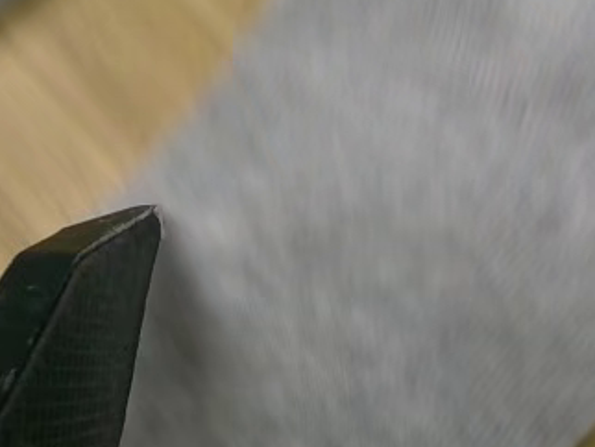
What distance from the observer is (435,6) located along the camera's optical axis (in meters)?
0.116

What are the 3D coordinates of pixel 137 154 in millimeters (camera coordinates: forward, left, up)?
(116, 25, 11)

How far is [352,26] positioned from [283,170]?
0.028 metres

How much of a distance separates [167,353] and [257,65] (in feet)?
0.155

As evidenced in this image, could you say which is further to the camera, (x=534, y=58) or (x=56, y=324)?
(x=534, y=58)

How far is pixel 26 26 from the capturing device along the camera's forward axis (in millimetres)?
124

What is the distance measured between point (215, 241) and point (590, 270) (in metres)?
0.054

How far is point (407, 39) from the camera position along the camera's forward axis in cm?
11.5

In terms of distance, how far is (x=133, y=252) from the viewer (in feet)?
0.296

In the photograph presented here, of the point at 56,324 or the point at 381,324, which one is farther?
the point at 381,324

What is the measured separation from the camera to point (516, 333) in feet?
0.324

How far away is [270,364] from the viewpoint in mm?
99

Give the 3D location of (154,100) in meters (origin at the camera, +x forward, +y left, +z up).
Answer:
(0.118, 0.023, 0.020)

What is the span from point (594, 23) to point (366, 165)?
0.045m

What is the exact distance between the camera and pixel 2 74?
0.400ft

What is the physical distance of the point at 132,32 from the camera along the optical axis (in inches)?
4.82

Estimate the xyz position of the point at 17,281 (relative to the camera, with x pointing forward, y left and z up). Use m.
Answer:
(0.075, 0.028, -0.006)

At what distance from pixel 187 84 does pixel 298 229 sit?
3.2 centimetres

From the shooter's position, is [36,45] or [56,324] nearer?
[56,324]

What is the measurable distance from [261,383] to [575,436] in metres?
0.042

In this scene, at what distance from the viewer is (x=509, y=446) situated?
95 millimetres
